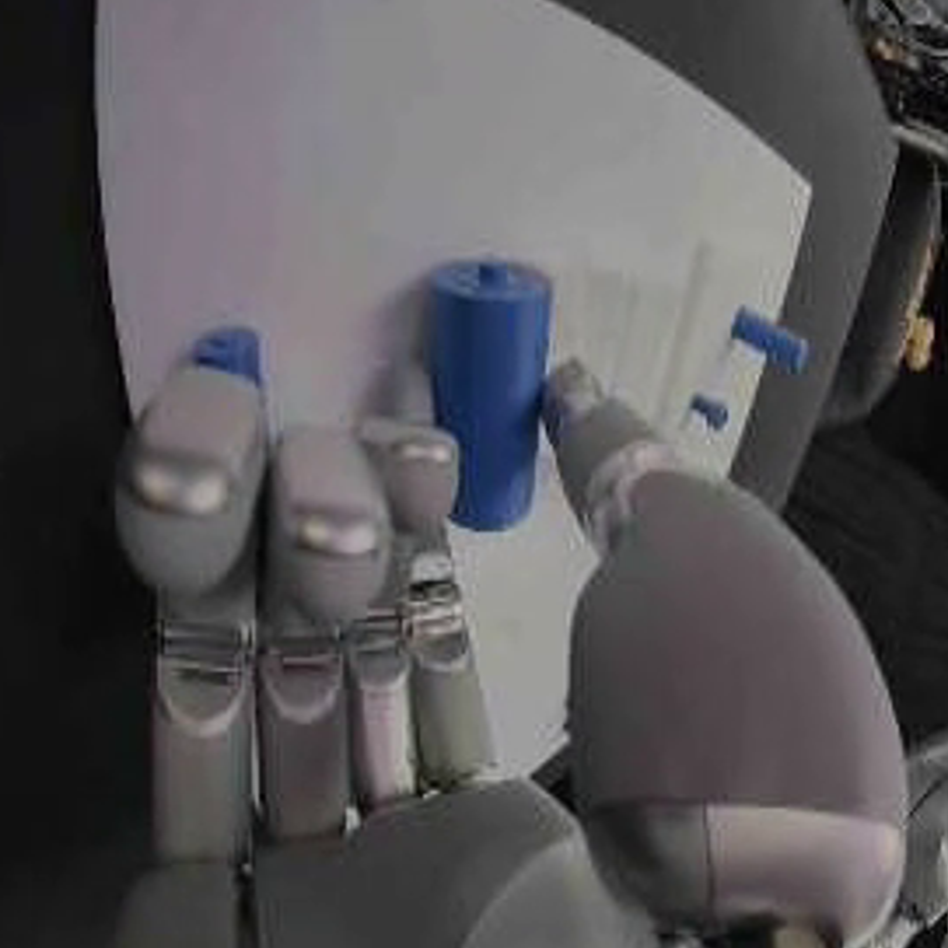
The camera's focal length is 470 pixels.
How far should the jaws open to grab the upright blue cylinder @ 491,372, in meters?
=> About 0.030 m, judging by the image.
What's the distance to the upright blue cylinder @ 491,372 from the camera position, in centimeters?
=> Looks like 11.6 cm.
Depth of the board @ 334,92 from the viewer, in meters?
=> Around 0.084 m.
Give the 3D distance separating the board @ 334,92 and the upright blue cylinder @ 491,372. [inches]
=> About 2.6 in.
